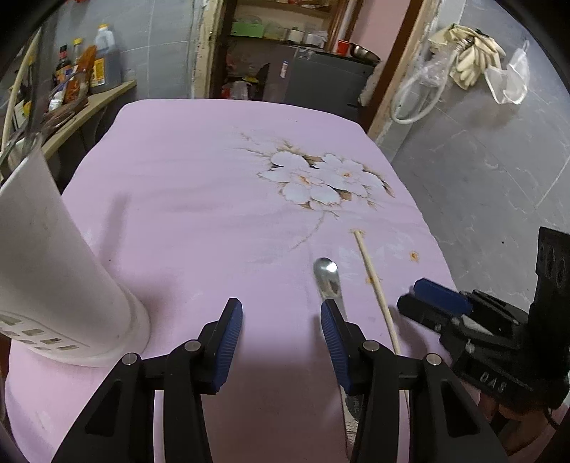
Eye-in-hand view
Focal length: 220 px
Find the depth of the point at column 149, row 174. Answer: About 19.5 cm
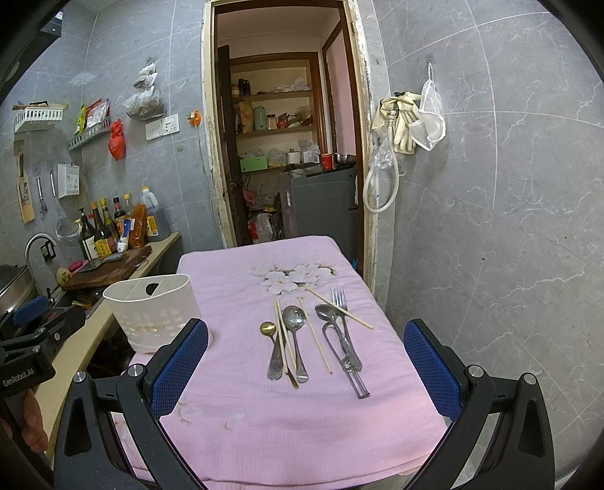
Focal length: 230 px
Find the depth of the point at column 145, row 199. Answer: About 82.0 cm
